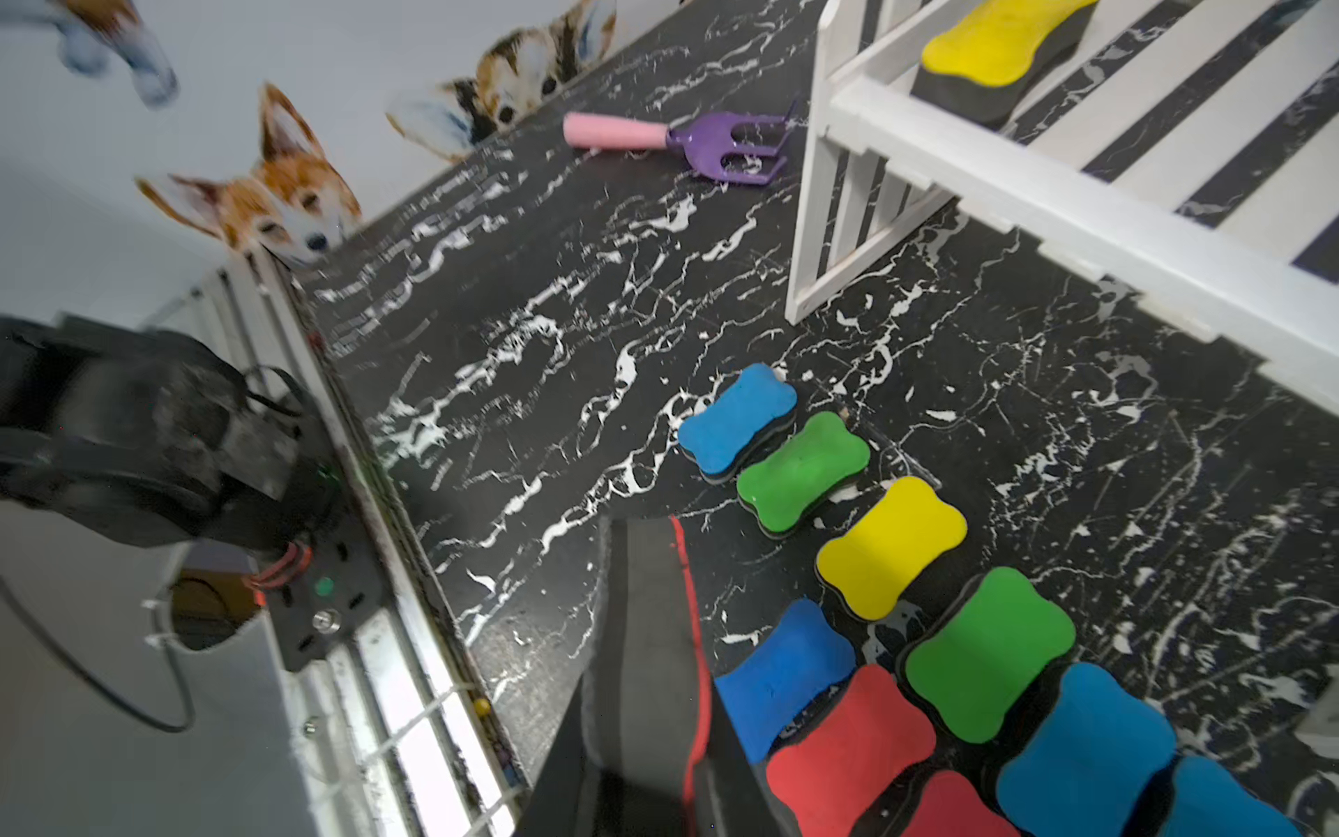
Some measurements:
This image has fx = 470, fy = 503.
Figure out the length of the yellow foam eraser at [913, 527].
Answer:
68 millimeters
Need to know the nearer one: the pink handle or the separate red eraser at [830, 774].
Answer:
the separate red eraser
